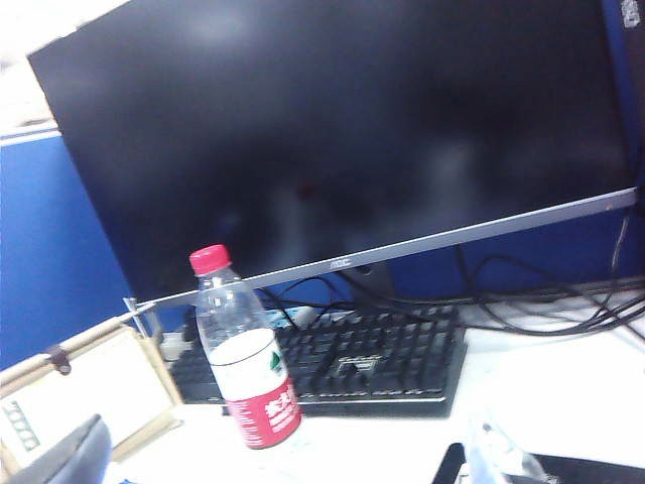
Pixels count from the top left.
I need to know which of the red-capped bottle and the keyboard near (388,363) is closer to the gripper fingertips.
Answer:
The red-capped bottle is nearer.
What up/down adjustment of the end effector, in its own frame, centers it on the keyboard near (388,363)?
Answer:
It's 280 mm down in the gripper's frame.
